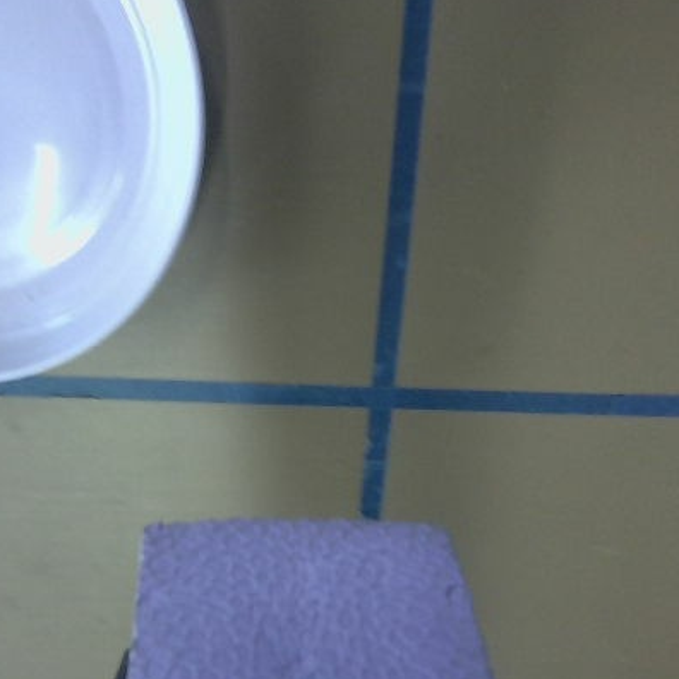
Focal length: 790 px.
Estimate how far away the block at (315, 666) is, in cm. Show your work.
Actual size ≈ 5.7 cm
Edge pixels: (127, 666), (489, 666)
Size in pixels = 489 - 127 = 362 px
Distance = focal length × actual size / size in pixels = 790 × 5.7 / 362 = 12.4 cm
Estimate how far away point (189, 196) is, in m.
0.284
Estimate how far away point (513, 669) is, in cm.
39.5
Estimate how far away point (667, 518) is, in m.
0.359
